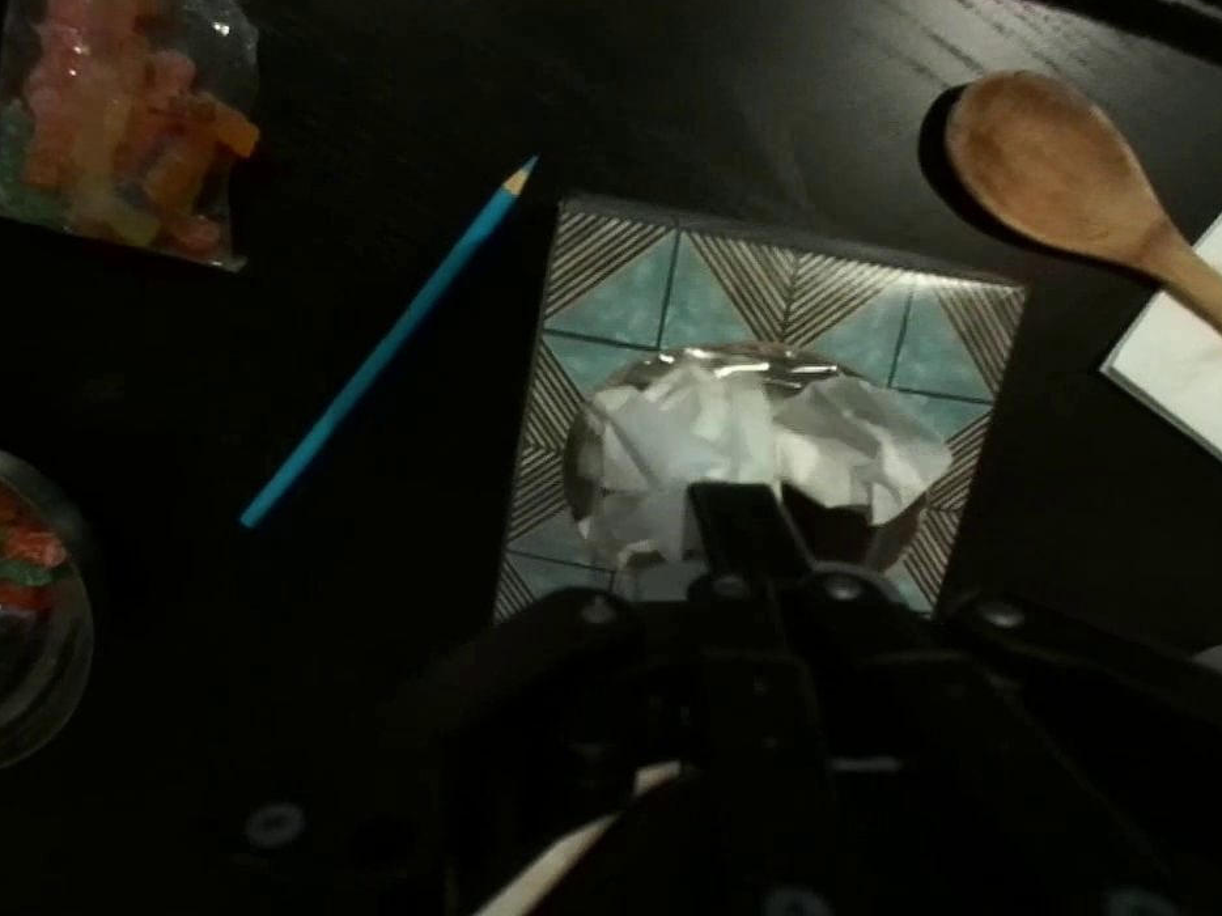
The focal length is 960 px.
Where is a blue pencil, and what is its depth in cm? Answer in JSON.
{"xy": [505, 198], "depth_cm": 33.6}
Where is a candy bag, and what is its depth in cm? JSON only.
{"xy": [127, 83], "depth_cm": 30.8}
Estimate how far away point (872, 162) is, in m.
0.336
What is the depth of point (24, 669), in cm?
34.7
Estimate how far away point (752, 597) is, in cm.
12.7
